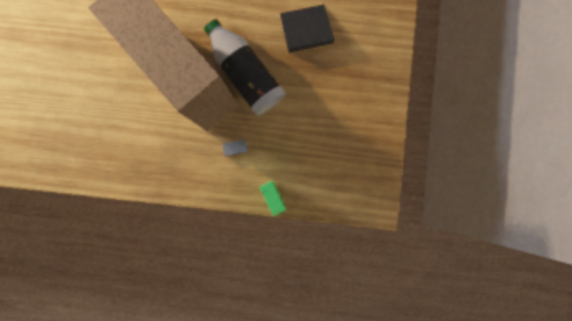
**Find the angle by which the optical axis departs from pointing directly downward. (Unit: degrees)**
3°

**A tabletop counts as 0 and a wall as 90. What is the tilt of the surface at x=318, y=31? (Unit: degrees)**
20°

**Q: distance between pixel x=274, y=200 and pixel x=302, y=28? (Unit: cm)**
31.1cm

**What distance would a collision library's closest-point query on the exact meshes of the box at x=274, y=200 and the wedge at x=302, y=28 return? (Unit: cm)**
22.8cm

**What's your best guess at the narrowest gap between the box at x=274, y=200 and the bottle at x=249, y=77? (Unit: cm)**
11.5cm

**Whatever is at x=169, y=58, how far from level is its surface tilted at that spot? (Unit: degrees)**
0°

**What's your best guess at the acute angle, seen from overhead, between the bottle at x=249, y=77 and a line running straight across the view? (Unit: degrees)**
53°

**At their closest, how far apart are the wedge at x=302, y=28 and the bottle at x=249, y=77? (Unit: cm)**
5.0cm

